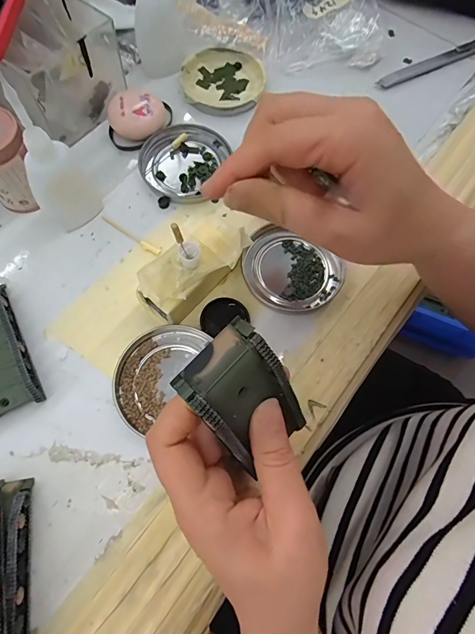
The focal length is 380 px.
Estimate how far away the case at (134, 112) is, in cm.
33.5
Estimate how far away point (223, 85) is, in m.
0.358
